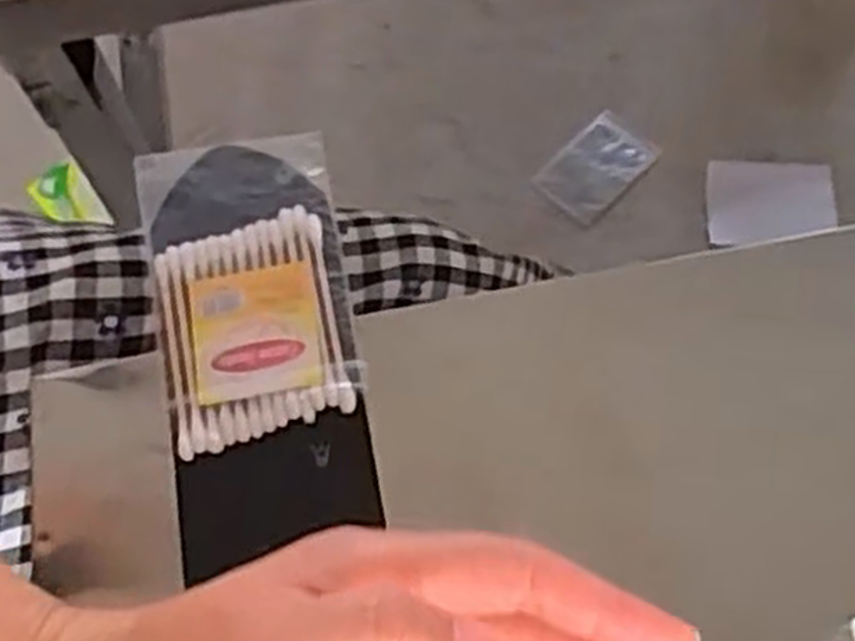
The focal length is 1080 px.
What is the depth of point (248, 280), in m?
0.348
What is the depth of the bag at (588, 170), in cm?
93.4
